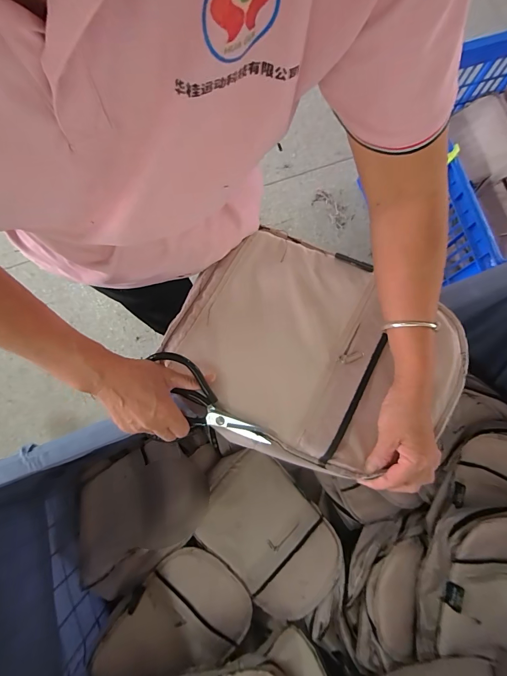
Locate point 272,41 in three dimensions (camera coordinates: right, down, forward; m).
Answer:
(0.011, -0.169, 0.190)

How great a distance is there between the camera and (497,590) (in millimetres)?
729

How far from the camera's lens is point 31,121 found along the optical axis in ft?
0.633

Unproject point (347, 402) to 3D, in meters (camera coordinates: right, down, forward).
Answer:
(0.121, 0.084, 0.431)

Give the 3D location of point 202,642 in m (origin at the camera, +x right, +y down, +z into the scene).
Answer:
(-0.123, 0.736, 0.807)

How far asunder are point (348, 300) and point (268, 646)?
2.780 feet

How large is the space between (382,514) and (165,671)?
63.7 centimetres

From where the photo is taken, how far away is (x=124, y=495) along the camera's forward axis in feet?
2.997

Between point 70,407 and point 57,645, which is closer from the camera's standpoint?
point 57,645

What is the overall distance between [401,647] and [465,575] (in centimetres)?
24.4

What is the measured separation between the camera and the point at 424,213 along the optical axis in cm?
33.8

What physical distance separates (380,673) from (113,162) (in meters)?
1.135

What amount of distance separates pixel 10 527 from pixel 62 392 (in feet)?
1.840

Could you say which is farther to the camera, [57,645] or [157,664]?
[157,664]

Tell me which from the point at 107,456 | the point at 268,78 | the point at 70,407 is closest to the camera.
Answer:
the point at 268,78

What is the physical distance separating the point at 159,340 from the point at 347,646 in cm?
103.3

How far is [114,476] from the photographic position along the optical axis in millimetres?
953

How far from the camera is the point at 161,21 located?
0.166m

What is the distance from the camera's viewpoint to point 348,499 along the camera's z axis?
883 mm

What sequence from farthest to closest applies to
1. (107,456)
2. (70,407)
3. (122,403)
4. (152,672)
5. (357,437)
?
1. (70,407)
2. (107,456)
3. (152,672)
4. (357,437)
5. (122,403)

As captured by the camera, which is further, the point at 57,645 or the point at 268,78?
the point at 57,645

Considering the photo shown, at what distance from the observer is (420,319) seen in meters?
0.370

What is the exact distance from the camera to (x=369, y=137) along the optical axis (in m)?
0.274
